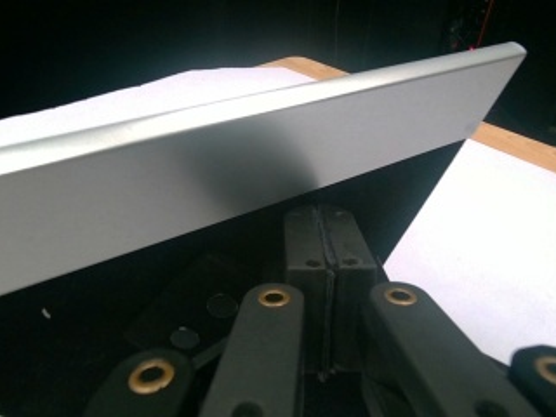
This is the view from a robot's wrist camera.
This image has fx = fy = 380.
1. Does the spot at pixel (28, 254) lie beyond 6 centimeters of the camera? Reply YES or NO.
YES
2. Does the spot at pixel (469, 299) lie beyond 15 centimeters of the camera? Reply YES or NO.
YES
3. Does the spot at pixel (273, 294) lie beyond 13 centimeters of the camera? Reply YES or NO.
NO
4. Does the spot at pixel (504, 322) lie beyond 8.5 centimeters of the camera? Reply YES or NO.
YES
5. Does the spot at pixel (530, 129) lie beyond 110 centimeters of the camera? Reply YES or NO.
YES
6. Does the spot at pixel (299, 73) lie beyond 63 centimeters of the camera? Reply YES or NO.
NO
